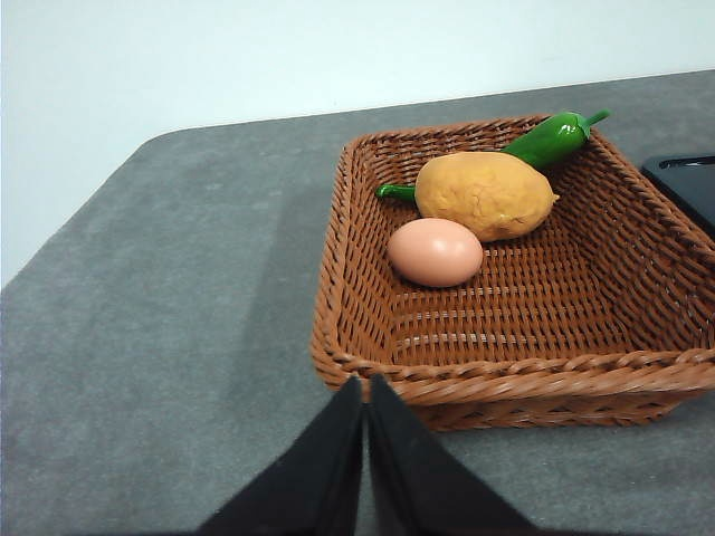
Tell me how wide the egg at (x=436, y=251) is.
58 millimetres
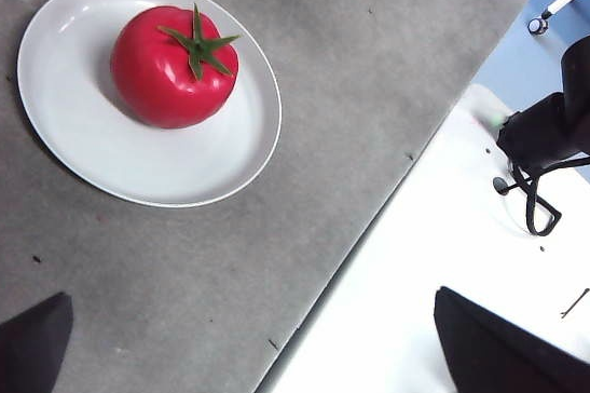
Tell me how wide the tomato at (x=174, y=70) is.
84 millimetres
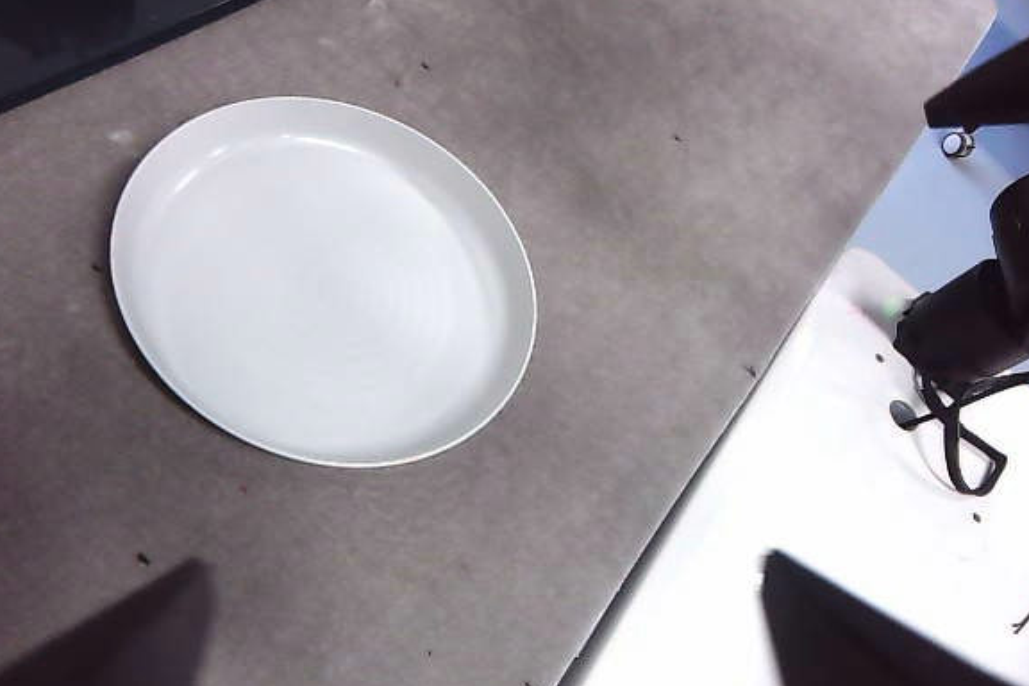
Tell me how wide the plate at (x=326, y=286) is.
187 millimetres
